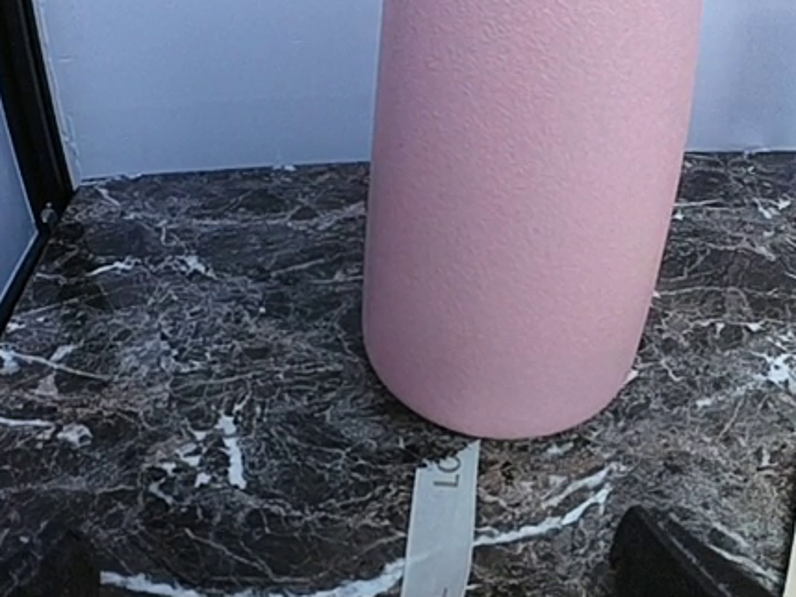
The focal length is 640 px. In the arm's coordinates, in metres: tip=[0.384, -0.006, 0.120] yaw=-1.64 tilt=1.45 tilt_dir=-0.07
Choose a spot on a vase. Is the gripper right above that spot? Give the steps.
Vase: at (535, 112)
Where the gripper would land: below the picture
Gap right in the picture ~ 0.051 m
Gap up in the picture ~ 0.112 m
Picture right, in the arm's axes = (cos(yaw), sin(yaw)) = (cos(-1.64), sin(-1.64)) = (-0.069, -0.998)
Picture up, in the arm's axes = (-sin(yaw), cos(yaw)) = (0.998, -0.069)
Move = gap right * picture right + gap up * picture up = 0.051 * (-0.069, -0.998) + 0.112 * (0.998, -0.069) = (0.108, -0.059) m
New position = tip + move = (0.384, -0.006) + (0.108, -0.059) = (0.492, -0.065) m
Distance to move = sqrt(0.108**2 + (-0.059)**2) = 0.123 m
Lined up (within 0.02 m)? 0.123 >= 0.02, so no
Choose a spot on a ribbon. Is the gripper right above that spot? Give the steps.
Ribbon: at (436, 558)
Where the gripper would land: below the picture
Gap right in the picture ~ 0.027 m
Gap up in the picture ~ 0.061 m
Picture right, in the arm's axes = (cos(yaw), sin(yaw)) = (cos(-1.64), sin(-1.64)) = (-0.069, -0.998)
Picture up, in the arm's axes = (-sin(yaw), cos(yaw)) = (0.998, -0.069)
Move = gap right * picture right + gap up * picture up = 0.027 * (-0.069, -0.998) + 0.061 * (0.998, -0.069) = (0.059, -0.031) m
New position = tip + move = (0.384, -0.006) + (0.059, -0.031) = (0.443, -0.037) m
Distance to move = sqrt(0.059**2 + (-0.031)**2) = 0.067 m
Lined up (within 0.02 m)? 0.067 >= 0.02, so no
